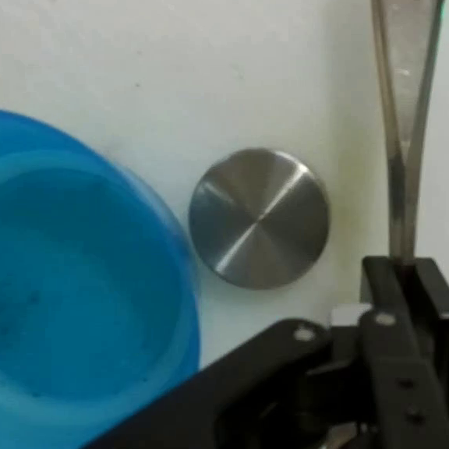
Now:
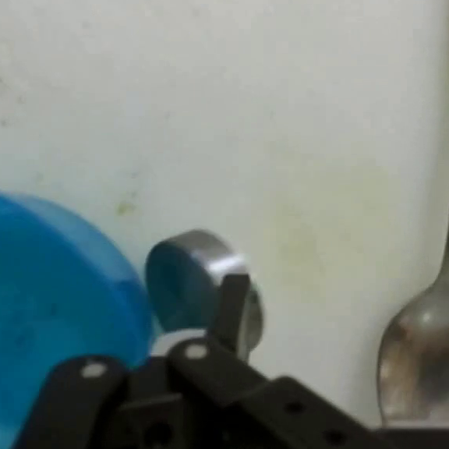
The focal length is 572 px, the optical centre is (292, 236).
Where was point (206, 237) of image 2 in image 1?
moved
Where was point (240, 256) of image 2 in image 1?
hidden
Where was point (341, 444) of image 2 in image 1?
on the gripper
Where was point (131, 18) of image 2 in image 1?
out of view
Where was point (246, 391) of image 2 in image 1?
on the gripper
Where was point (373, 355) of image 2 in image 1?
hidden
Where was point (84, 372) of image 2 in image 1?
on the gripper
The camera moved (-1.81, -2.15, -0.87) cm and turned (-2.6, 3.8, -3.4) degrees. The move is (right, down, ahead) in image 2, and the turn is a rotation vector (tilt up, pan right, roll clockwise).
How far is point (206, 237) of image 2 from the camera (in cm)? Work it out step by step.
In image 1: it moved, so can't triangulate
Depth ≈ 19.4 cm
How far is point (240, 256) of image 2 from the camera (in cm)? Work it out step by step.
In image 1: hidden, so can't triangulate
Depth ≈ 19.7 cm
